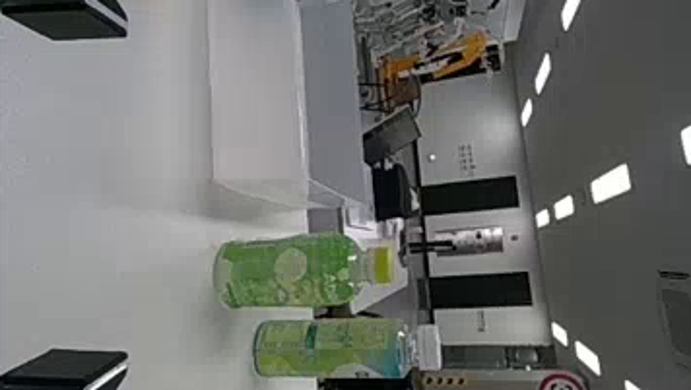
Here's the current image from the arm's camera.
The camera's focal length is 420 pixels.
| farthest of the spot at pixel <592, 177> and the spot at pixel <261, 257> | spot at pixel <592, 177> |
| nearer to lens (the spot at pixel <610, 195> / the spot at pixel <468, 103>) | spot at pixel <610, 195> |
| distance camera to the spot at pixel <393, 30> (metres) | 4.67 |
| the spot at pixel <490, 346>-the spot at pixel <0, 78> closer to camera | spot at pixel <0, 78> |
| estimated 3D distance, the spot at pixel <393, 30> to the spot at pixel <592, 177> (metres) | 3.00 |
